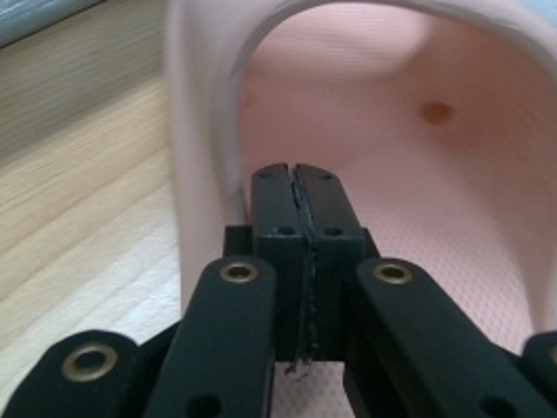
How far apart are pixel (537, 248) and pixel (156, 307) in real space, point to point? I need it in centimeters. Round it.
11 cm.
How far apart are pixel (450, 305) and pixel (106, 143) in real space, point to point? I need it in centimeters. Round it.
12 cm.
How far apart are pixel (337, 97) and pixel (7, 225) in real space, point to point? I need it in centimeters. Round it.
12 cm.
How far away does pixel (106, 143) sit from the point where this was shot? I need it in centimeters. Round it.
15 cm.
